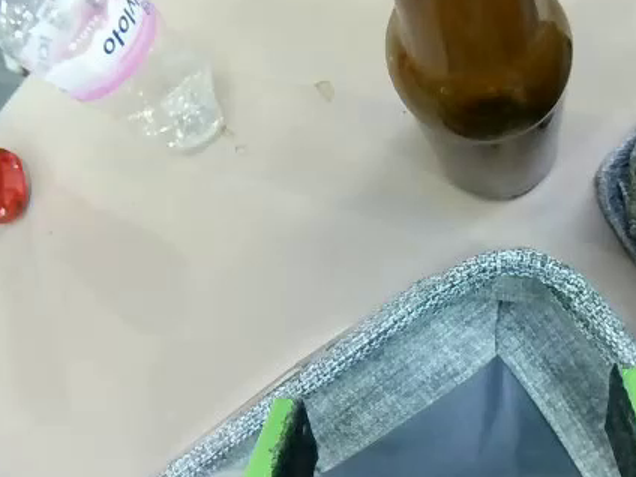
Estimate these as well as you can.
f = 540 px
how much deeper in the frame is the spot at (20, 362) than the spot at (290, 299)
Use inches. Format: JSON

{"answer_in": 2.6}

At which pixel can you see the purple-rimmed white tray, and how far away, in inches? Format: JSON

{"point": null, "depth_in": null}

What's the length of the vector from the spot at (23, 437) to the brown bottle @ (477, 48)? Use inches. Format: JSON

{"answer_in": 14.6}

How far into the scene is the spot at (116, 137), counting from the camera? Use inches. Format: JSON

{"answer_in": 12.6}

